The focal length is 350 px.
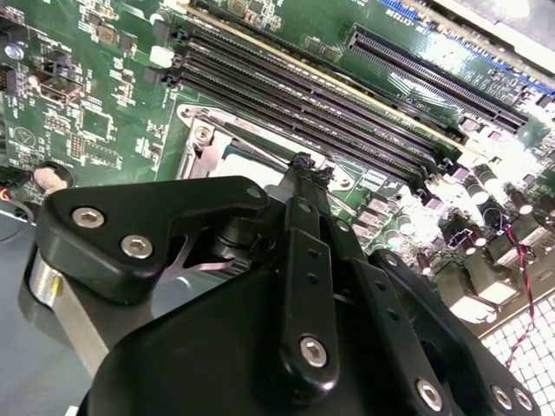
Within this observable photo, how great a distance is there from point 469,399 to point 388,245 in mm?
142

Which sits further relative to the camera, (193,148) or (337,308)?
(193,148)

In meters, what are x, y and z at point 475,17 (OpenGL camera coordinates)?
(0.048, 0.045, -0.081)

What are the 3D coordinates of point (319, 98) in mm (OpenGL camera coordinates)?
(20, 51, -162)

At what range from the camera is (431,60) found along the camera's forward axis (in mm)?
150

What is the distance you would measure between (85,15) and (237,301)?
0.512 ft

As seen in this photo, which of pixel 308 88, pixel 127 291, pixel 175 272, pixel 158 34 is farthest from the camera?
pixel 308 88

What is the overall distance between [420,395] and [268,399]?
2.8 cm

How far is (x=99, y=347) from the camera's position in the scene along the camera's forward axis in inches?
2.51

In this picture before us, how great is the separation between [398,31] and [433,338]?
12.2 centimetres

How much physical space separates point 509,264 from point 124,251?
0.211 m

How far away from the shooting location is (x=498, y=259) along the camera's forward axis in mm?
197

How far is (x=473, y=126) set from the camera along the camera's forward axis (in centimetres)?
16.6

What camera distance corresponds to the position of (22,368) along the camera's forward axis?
176 millimetres

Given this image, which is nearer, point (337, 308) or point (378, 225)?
point (337, 308)

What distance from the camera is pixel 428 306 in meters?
0.102

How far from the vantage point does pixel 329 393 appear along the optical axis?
0.064 metres

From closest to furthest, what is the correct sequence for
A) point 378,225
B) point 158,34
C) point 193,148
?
point 158,34 → point 193,148 → point 378,225

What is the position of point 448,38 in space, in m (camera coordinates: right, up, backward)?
(0.073, 0.071, -0.144)

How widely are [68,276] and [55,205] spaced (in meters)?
0.015

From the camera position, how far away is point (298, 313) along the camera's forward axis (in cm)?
6.9

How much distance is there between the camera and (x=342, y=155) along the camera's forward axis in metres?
0.179
